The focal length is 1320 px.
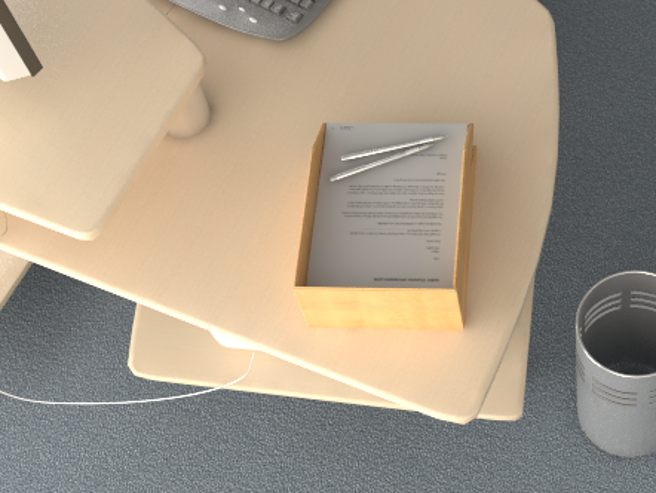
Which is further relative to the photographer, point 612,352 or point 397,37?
point 612,352

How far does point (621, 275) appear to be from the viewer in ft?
7.47

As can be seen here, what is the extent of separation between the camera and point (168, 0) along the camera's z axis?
2252 millimetres

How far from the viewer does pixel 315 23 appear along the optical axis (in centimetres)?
219

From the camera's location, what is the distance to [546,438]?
2.53 m

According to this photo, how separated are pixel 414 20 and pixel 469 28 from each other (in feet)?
0.30

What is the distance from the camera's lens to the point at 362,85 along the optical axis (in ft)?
6.93

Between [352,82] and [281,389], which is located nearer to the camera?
[352,82]

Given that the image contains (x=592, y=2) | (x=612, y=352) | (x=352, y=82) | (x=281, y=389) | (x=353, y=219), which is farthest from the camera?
(x=592, y=2)

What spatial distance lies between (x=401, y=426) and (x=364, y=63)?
0.80 meters

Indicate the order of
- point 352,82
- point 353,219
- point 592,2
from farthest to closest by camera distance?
point 592,2 → point 352,82 → point 353,219

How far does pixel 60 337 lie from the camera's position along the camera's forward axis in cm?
284

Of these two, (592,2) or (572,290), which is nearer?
(572,290)

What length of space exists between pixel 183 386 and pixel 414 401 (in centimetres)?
100

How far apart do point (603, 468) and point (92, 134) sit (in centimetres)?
116

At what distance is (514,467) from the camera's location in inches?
98.9

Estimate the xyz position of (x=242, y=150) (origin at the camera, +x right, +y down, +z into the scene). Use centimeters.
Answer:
(-13, -15, 209)

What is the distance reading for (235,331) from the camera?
6.33 feet

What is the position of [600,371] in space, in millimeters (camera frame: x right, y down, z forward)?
(464, 212, 2208)

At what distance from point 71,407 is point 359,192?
1079mm

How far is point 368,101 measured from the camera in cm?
210

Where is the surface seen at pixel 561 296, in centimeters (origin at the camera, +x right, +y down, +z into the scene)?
(48, 10, 268)

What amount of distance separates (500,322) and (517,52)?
0.48 metres
